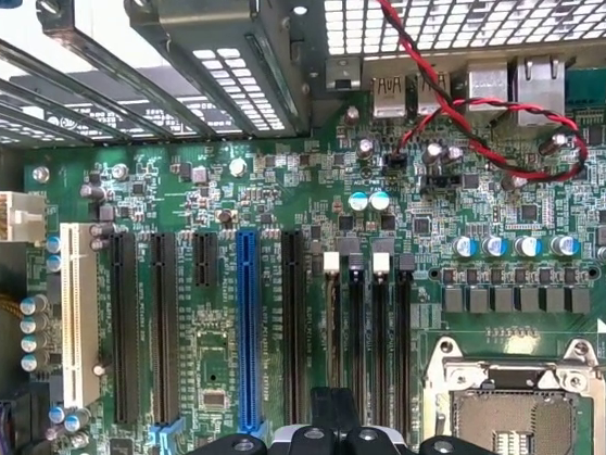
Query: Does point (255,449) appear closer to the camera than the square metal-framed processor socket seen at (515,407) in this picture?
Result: yep
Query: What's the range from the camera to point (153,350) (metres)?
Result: It's about 0.199 m away.
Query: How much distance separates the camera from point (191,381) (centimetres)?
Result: 20.3 cm from the camera.
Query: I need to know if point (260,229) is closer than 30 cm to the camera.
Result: yep
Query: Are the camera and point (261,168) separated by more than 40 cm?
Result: nope
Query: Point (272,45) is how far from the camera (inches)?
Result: About 4.3 in.
